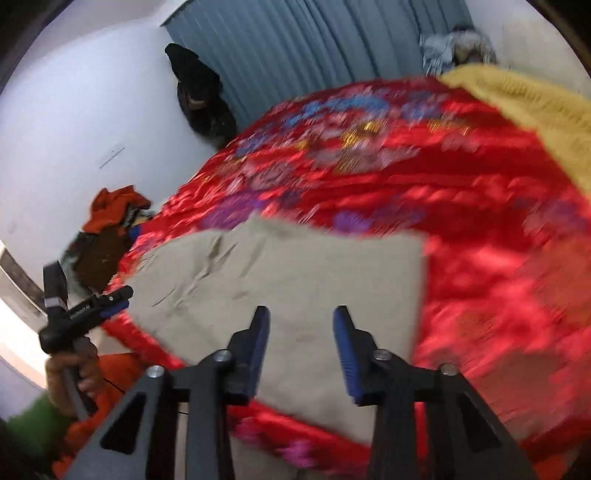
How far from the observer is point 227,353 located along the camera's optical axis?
7.5 cm

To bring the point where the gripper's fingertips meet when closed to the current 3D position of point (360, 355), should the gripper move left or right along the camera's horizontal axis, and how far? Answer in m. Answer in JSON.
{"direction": "right", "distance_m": 0.023}

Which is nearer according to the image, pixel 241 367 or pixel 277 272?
pixel 241 367

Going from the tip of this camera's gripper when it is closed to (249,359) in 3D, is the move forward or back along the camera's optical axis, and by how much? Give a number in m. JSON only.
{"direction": "back", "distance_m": 0.053}

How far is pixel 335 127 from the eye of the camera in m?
0.55

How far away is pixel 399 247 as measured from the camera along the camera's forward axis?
21.1cm

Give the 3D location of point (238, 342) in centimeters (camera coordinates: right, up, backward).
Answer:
(-2.5, -3.8, -8.7)

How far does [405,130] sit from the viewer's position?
0.41m

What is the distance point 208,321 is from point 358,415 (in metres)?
0.18

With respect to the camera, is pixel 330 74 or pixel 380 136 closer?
pixel 380 136

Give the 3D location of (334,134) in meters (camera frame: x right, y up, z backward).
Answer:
(0.095, 0.296, -0.517)

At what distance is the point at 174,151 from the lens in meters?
1.95

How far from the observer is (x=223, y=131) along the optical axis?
2.03 metres

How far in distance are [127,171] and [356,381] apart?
2.31 meters

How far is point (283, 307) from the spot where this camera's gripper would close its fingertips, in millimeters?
86

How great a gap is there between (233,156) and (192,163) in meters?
1.79

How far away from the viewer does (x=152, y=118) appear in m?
1.65

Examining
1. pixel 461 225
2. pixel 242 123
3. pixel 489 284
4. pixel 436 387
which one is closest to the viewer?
pixel 436 387

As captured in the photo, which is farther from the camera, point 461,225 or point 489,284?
point 461,225

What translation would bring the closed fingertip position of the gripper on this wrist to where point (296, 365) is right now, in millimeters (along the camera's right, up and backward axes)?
(-2, -57, -38)

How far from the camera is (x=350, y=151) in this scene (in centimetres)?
41.2

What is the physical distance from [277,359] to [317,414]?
0.06 meters

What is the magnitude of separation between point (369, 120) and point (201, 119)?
2.11 meters

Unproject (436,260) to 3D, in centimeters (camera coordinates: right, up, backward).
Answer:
(13.6, -1.0, -19.1)

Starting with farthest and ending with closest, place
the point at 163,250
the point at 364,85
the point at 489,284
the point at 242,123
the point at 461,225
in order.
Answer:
the point at 242,123 → the point at 364,85 → the point at 163,250 → the point at 461,225 → the point at 489,284

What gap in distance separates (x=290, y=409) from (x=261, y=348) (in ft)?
0.32

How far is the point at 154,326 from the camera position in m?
0.26
